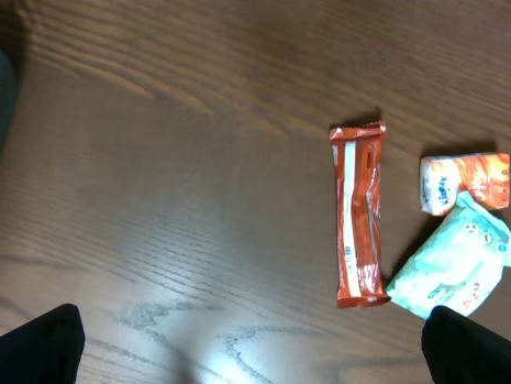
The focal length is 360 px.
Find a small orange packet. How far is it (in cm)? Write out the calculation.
Pixel: (475, 174)
Opposite edges: (421, 187), (509, 181)
Size in pixels = sqrt((509 - 421)^2 + (187 - 181)^2) = 88 px
Real size: about 7.8 cm
Distance = focal length * real size / size in pixels = 360 * 7.8 / 88 = 31.9 cm
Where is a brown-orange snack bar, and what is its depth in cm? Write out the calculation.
Pixel: (357, 142)
Opposite edges: (357, 127), (362, 306)
Size in pixels = sqrt((362 - 357)^2 + (306 - 127)^2) = 179 px
Real size: about 17.8 cm
Distance = focal length * real size / size in pixels = 360 * 17.8 / 179 = 35.8 cm
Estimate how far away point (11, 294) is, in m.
0.358
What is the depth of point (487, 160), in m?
0.326
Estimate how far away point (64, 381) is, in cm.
8.7
